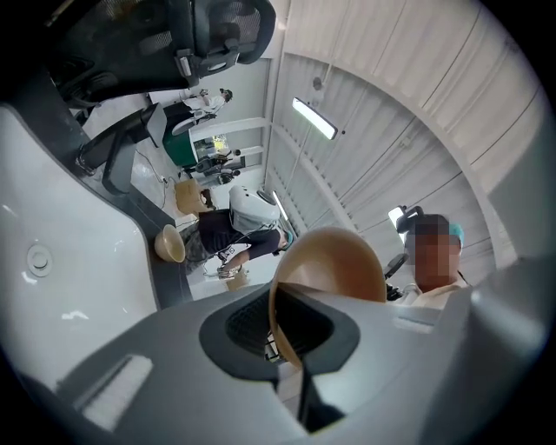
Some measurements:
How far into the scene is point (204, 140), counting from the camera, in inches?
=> 124.0in.
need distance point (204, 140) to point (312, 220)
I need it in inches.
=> 150.9in.
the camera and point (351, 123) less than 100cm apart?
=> No.
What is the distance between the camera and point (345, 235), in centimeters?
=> 13.2cm.
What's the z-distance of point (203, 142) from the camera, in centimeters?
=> 317.9cm.
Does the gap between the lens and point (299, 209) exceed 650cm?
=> No.
